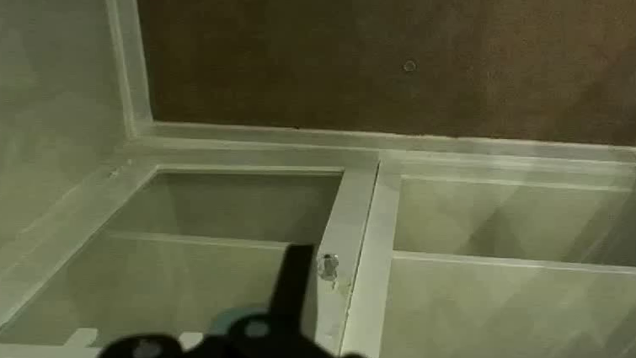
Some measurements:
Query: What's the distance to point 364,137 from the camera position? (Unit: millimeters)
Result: The distance from the camera to point 364,137 comes out to 1271 mm.
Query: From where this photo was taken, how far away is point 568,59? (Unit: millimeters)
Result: The estimated depth of point 568,59 from the camera is 1131 mm.
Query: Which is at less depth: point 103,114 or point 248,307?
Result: Between point 248,307 and point 103,114, the nearer to the camera turns out to be point 248,307.
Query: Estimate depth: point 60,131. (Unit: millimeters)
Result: Point 60,131 sits 1095 mm from the camera.
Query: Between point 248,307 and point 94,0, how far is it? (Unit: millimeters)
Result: Straight-line distance, point 94,0 to point 248,307: 628 mm.
